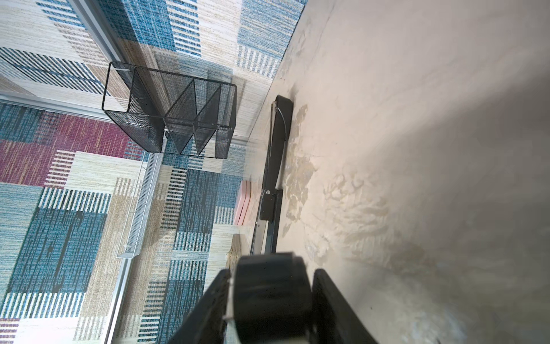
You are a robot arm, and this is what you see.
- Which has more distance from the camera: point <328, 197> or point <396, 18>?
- Point <328, 197>.
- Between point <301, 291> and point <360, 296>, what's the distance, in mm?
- 74 mm.
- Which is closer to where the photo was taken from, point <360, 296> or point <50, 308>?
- Point <360, 296>.
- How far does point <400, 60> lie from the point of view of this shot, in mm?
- 118 mm.
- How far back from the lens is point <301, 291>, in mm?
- 76 mm.
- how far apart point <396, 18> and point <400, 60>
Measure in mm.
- 31 mm.
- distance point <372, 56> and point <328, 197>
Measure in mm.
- 111 mm.
